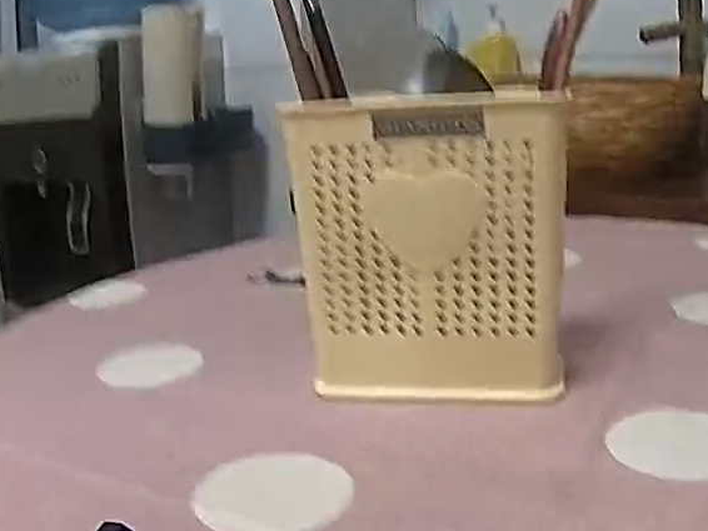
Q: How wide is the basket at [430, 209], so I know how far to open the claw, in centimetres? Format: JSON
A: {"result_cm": 13.0}
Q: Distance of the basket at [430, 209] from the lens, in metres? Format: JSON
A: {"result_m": 0.365}
